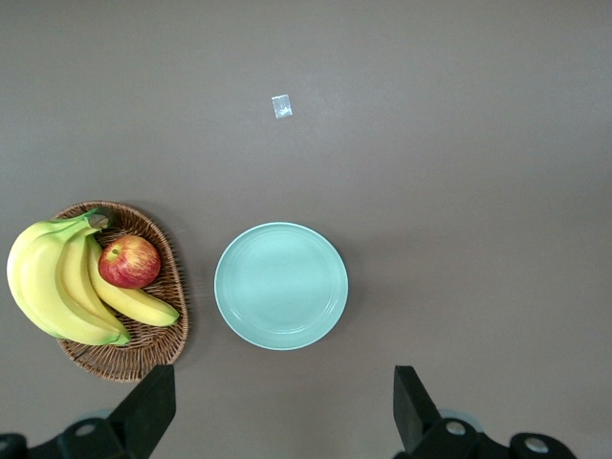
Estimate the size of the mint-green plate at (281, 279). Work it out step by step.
Actual span: about 19.8 cm
Edges: (214, 286), (347, 286)
Span in pixels = 347 - 214 = 133 px
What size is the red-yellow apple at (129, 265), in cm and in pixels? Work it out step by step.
Actual span: about 7.3 cm
Edges: (129, 235), (129, 288)
Span in pixels = 288 - 235 = 53 px
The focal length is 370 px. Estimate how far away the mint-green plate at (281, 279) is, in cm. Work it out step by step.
Distance = focal length * actual span / span in pixels = 370 * 19.8 / 133 = 55.1 cm
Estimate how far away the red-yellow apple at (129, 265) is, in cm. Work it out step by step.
Distance = focal length * actual span / span in pixels = 370 * 7.3 / 53 = 51.0 cm
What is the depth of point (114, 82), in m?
0.53
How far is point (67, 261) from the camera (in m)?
0.49
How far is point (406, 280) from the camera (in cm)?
57.5
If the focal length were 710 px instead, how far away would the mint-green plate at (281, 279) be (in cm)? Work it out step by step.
Distance = focal length * actual span / span in pixels = 710 * 19.8 / 133 = 105.7 cm
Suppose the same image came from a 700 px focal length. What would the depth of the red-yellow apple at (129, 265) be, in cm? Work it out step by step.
Distance = focal length * actual span / span in pixels = 700 * 7.3 / 53 = 96.4 cm
